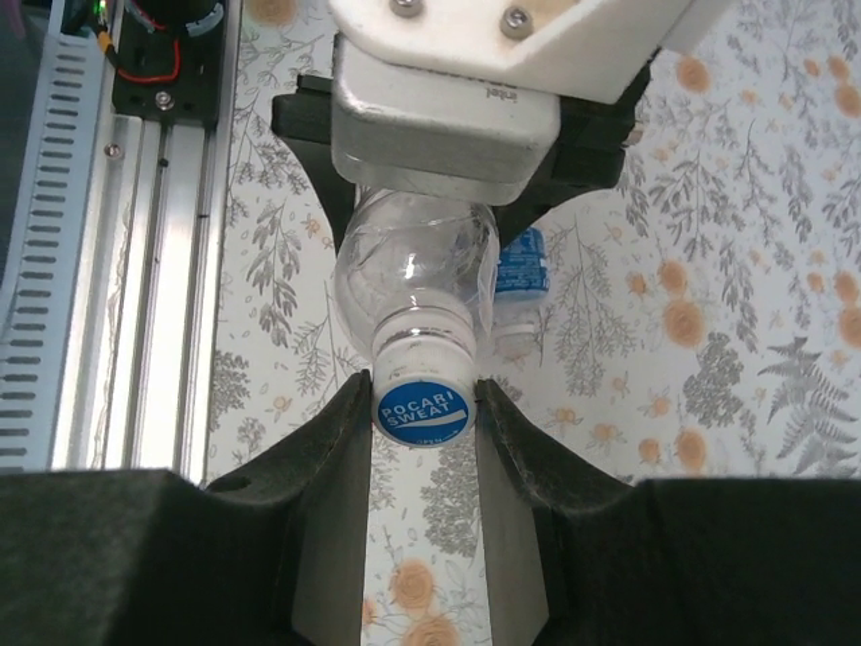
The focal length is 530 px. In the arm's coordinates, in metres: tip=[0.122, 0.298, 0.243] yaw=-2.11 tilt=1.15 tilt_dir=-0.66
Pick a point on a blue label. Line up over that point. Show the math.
Blue label: at (423, 413)
Going straight down, the gripper lands at: (345, 432)
Error right in the picture ≈ -0.009 m (measured parallel to the ground, though from here the point appears right of the landing spot)
Error up in the picture ≈ -0.010 m (measured parallel to the ground, though from here the point appears above the landing spot)
Picture right, in the arm's axes = (cos(yaw), sin(yaw)) = (cos(-2.11), sin(-2.11)) = (-0.513, -0.858)
Picture up, in the arm's axes = (-sin(yaw), cos(yaw)) = (0.858, -0.513)
Move = error right * picture right + error up * picture up = -0.009 * (-0.513, -0.858) + (-0.010) * (0.858, -0.513) = (-0.004, 0.013) m
Target = tip + move = (0.122, 0.298) + (-0.004, 0.013) = (0.118, 0.311) m
Length of the move = sqrt((-0.004)^2 + 0.013^2) = 0.014 m
Already lined up (within 0.02 m)? 0.014 < 0.02, so yes
